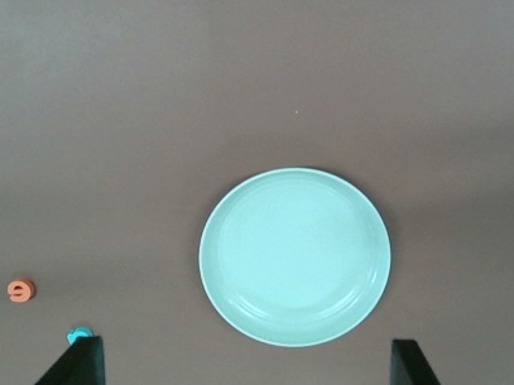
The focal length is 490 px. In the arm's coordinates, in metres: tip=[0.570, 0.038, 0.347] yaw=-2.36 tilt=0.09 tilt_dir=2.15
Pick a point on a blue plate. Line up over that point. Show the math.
Blue plate: pixel (294, 245)
Going straight down, the gripper lands at: (276, 162)
Offset right in the image: about 0.018 m
Offset up in the image: about -0.091 m
Image right, in the arm's axes = (cos(yaw), sin(yaw)) = (cos(-2.36), sin(-2.36)) = (-0.710, -0.704)
Image up, in the arm's axes = (-sin(yaw), cos(yaw)) = (0.704, -0.710)
Move = offset right * image right + offset up * image up = 0.018 * (-0.710, -0.704) + (-0.091) * (0.704, -0.710) = (-0.077, 0.052) m
Target = tip + move = (0.570, 0.038) + (-0.077, 0.052) = (0.493, 0.090) m
Distance to move = sqrt((-0.077)^2 + 0.052^2) = 0.093 m
Already lined up (within 0.02 m)? 0.093 >= 0.02, so no
